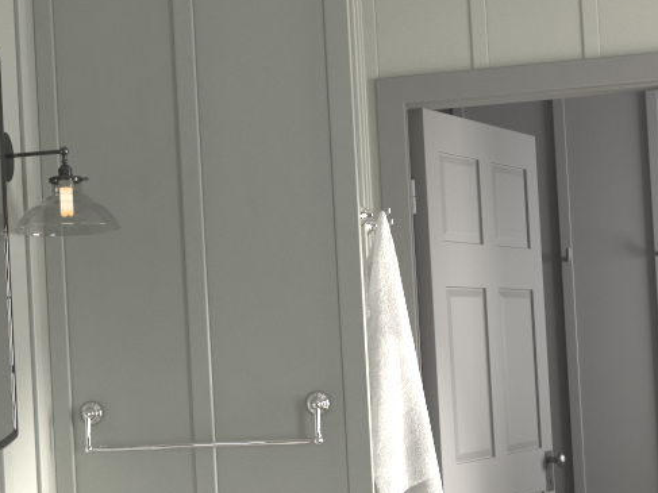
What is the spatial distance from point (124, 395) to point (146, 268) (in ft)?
1.02

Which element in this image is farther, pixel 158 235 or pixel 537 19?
pixel 537 19

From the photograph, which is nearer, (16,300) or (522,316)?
(16,300)

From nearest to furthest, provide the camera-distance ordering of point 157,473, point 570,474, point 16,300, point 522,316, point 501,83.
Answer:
point 16,300 < point 157,473 < point 501,83 < point 522,316 < point 570,474

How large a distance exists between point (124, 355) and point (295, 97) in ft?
2.40

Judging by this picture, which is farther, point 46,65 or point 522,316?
point 522,316

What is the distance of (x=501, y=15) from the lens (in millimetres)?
3861

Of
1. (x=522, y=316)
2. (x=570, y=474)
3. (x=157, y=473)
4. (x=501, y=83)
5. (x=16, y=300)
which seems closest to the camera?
(x=16, y=300)

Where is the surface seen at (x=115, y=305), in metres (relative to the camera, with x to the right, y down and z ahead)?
(-0.51, 0.14, 2.84)

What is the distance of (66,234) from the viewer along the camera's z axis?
106 inches

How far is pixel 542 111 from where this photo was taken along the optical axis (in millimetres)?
5139

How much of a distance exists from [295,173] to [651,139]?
2.65 meters

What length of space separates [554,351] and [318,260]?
8.09 feet

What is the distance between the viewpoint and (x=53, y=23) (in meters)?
2.91

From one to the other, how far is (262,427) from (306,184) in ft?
1.90

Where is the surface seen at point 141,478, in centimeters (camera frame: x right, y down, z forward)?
(-45, 55, 279)

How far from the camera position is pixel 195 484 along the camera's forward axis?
2781mm

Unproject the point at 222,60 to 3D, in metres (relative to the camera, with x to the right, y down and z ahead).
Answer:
(-0.25, -0.44, 2.87)

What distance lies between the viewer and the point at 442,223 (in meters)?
3.93

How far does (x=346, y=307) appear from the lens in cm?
279

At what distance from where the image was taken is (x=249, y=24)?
2.87 metres

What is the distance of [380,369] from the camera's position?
284cm

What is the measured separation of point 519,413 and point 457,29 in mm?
1352
